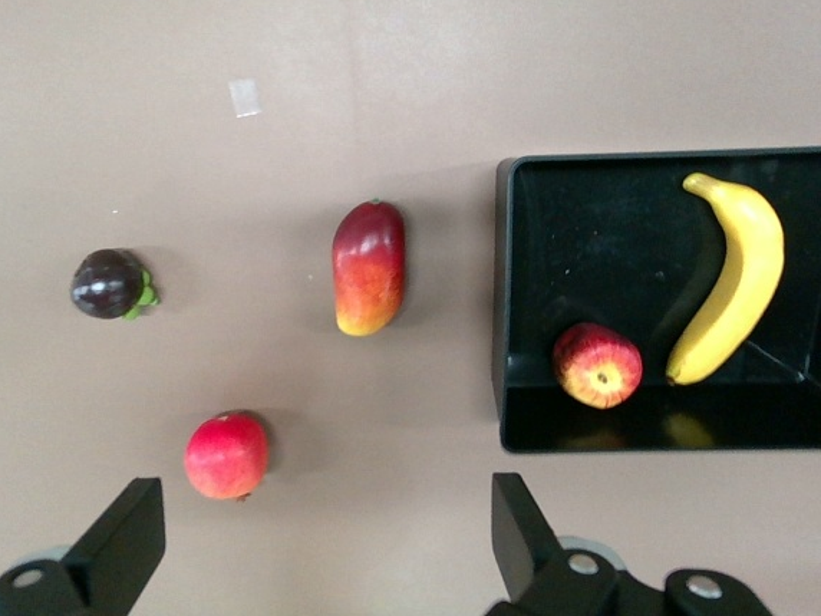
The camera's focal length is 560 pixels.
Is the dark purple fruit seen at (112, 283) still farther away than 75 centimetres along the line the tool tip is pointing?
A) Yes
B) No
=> B
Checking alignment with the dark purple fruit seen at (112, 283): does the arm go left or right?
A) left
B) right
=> A
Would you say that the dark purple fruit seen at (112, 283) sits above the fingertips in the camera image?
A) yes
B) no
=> A
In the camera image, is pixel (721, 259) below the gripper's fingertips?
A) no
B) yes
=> A
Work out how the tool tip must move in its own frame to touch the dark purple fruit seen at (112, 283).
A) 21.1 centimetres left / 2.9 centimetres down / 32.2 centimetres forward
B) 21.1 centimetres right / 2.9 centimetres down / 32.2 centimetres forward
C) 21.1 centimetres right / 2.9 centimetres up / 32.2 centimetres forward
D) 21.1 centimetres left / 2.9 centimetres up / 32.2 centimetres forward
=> D
